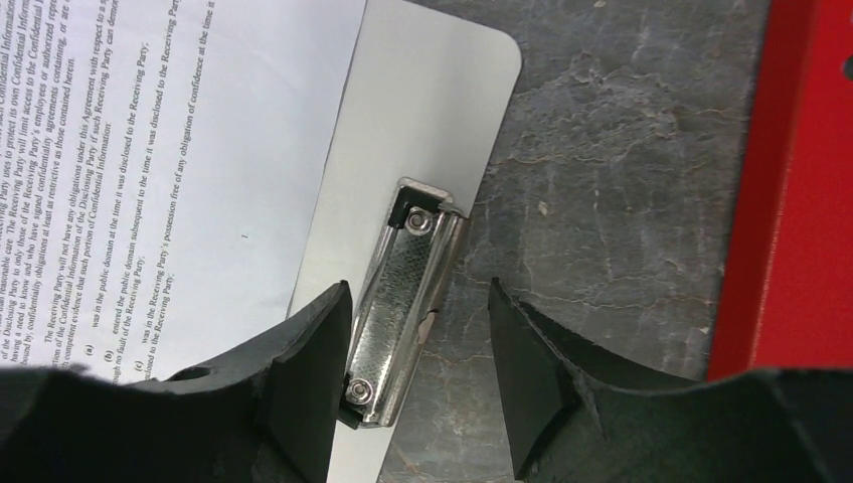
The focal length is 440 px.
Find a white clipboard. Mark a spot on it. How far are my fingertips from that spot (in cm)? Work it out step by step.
Where the fingertips would meet: at (419, 292), depth: about 15.0 cm
White clipboard: at (437, 64), depth: about 15.8 cm
Ahead = object depth - fingertip depth = 15.8 - 15.0 = 0.8 cm
Right of the fingertips: about 0.6 cm
Down from the fingertips: about -8.2 cm
Total distance = sqrt(ahead^2 + right^2 + down^2) = sqrt(0.8^2 + 0.6^2 + (-8.2)^2) = 8.3 cm
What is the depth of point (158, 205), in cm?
17.0
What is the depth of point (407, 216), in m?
0.161
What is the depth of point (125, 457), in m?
0.042
